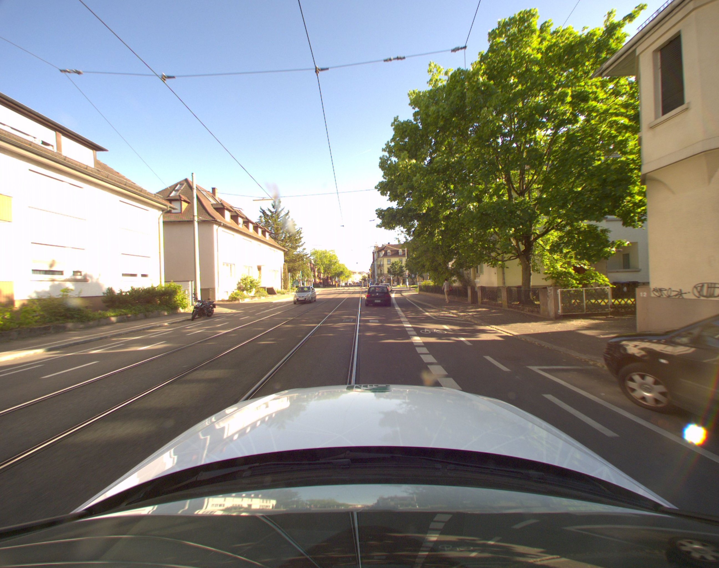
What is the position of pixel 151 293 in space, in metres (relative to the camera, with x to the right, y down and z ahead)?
(-11.55, 0.57, 14.57)

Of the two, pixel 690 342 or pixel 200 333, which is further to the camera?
pixel 200 333

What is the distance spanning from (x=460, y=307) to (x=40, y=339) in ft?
57.5

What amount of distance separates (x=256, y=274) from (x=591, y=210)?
33.7 metres

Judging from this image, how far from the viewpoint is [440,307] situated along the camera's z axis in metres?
15.7

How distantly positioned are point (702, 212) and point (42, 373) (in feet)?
45.2

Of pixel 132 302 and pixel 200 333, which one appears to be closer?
pixel 200 333

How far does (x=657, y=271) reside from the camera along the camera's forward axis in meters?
6.40

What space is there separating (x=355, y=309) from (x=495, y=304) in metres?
7.60

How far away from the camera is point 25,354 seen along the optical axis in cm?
717

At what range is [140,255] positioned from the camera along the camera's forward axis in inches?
646

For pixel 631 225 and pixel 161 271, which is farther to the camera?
pixel 161 271

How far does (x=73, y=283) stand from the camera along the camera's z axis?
41.1 ft

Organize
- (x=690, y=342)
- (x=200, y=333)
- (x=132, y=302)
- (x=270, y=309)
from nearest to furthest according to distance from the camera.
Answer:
(x=690, y=342)
(x=200, y=333)
(x=132, y=302)
(x=270, y=309)

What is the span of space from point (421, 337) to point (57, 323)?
13.6 metres

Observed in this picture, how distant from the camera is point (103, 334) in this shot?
9.94 m

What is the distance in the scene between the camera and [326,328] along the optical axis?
9372 millimetres

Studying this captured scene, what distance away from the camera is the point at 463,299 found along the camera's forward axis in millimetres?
18797

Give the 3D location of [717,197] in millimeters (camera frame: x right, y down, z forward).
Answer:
(6925, -1641, 5282)

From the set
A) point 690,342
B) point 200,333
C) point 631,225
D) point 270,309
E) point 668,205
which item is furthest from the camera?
point 270,309

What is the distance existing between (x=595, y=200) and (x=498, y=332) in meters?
4.25

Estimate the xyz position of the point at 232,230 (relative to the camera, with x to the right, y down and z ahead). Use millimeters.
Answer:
(-13919, -5442, 28352)

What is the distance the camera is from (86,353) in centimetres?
709
